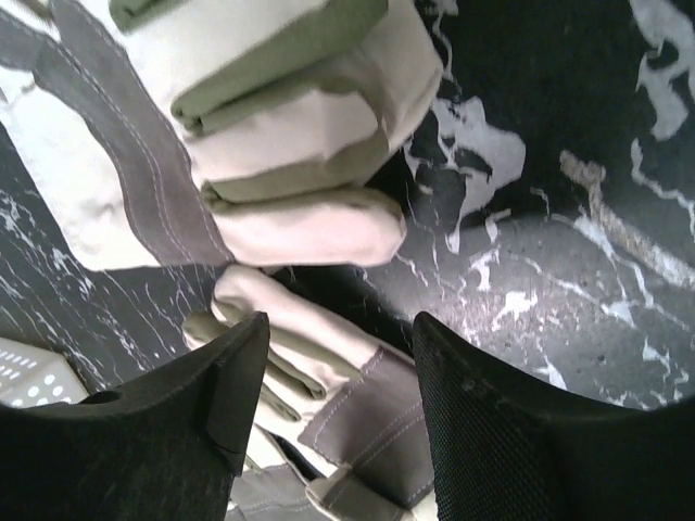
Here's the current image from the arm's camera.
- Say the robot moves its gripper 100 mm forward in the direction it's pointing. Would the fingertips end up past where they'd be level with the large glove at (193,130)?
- Yes
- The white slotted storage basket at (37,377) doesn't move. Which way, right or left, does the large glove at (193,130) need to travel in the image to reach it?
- Left
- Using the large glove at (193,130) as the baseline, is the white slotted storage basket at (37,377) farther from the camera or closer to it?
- Farther
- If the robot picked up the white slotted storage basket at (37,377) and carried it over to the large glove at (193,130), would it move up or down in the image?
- Up
